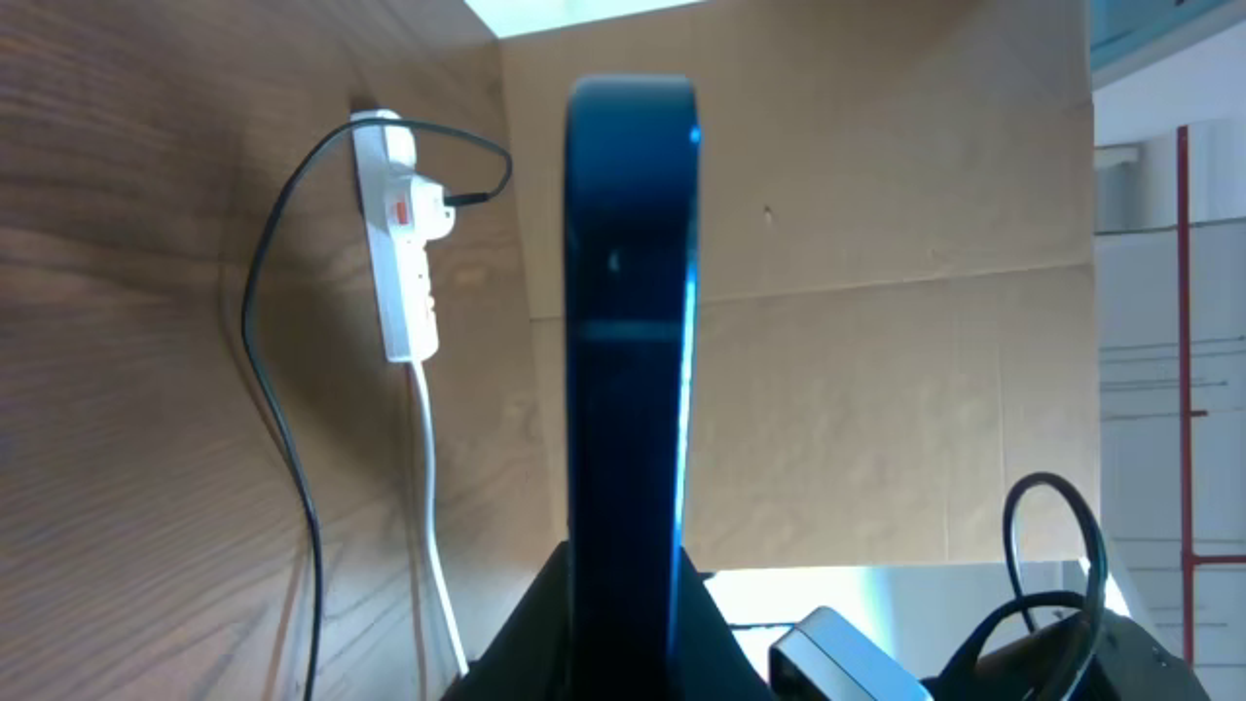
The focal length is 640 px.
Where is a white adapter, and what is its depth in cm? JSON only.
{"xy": [409, 217], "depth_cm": 49.3}
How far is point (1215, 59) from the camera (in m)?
2.16
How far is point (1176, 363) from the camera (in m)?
2.83
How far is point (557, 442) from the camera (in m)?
1.00
